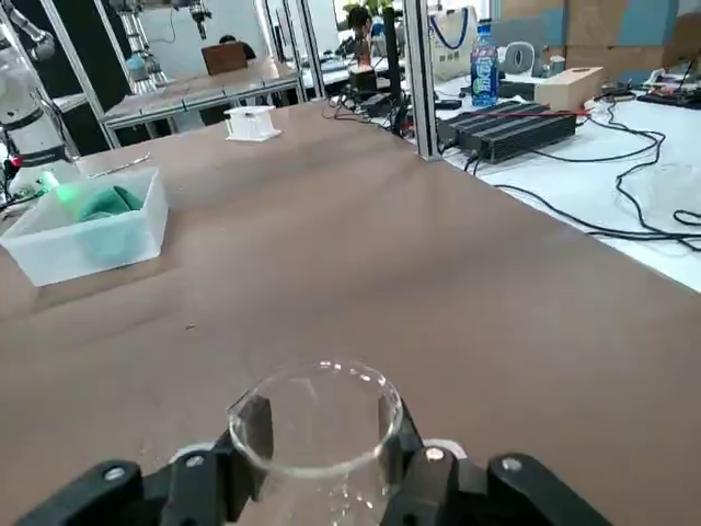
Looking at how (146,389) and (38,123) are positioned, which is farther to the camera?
(38,123)

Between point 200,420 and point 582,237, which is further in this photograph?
point 582,237

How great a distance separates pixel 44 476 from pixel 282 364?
0.252 metres

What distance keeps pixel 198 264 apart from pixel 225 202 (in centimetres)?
30.0

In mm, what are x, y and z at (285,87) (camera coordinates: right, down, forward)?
(-400, -1065, 2534)

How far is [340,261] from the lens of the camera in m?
0.673

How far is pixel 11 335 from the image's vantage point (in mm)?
652

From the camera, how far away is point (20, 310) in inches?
28.24

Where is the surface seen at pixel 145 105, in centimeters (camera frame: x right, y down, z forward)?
(-126.0, -96.8, 256.4)

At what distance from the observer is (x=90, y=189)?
973mm

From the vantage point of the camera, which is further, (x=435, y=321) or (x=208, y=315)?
(x=208, y=315)

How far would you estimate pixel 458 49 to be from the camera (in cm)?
184.6

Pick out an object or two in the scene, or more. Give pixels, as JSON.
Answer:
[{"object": "beaker", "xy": [318, 471]}]

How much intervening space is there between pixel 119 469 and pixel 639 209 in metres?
0.759

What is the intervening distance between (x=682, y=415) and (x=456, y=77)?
5.994ft

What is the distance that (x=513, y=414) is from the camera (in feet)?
1.249

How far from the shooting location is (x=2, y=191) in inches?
48.26

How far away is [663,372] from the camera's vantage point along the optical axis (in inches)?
15.43
